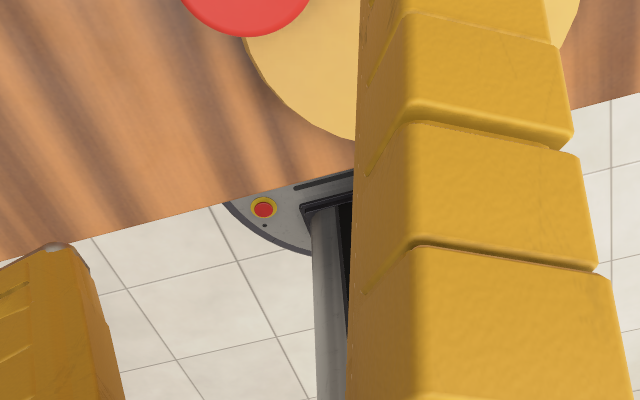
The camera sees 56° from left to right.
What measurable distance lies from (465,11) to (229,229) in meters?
1.398

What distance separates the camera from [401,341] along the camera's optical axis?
1.75 inches

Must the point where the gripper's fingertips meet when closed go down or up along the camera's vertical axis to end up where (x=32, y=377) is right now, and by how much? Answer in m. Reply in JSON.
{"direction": "down", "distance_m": 0.033}

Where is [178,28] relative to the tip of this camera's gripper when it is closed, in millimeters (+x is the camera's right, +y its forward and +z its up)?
(-61, 120, 72)

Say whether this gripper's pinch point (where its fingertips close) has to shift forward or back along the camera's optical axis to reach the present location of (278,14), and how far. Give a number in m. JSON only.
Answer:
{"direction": "forward", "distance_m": 0.074}

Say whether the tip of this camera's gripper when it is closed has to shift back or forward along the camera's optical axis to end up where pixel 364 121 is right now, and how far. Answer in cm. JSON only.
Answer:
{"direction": "back", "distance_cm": 7.0}

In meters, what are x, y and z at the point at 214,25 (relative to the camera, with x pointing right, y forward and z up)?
(-0.038, 0.217, 0.062)

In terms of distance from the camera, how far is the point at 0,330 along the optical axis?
121 millimetres

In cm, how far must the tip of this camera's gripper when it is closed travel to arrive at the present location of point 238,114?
15.6

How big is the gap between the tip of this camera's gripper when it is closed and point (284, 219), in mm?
972

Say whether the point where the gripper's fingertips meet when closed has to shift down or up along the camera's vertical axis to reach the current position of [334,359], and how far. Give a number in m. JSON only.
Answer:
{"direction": "down", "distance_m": 0.215}

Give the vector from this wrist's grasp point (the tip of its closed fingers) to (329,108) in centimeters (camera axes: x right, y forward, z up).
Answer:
(0.5, 13.0, 3.9)

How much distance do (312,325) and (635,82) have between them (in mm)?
1434

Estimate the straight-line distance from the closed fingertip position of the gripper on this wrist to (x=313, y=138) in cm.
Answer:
15.8

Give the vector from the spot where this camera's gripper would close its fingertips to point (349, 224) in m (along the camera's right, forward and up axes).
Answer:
(0.050, 0.881, -0.043)

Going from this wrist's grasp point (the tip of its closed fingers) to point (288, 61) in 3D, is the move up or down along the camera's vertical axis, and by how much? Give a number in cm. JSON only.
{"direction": "up", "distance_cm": 5.7}

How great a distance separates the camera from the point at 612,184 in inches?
55.16

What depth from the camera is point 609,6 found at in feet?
0.861

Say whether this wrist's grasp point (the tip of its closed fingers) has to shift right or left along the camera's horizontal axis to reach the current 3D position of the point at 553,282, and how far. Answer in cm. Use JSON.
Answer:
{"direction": "right", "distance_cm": 1.8}

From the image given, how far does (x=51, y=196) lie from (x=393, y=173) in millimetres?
295
